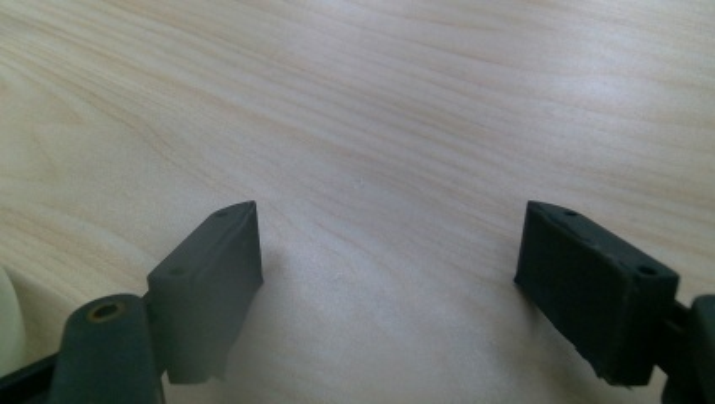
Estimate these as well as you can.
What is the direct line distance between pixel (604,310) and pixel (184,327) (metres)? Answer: Pixel (604,310) and pixel (184,327) are 0.074m apart.
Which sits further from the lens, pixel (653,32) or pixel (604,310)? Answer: Of pixel (604,310) and pixel (653,32), the one with the larger depth is pixel (653,32).
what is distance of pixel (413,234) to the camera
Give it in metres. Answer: The depth of pixel (413,234) is 0.109m.
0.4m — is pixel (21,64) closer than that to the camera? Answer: Yes.
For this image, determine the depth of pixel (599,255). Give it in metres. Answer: Measured from the camera, pixel (599,255) is 0.066m away.
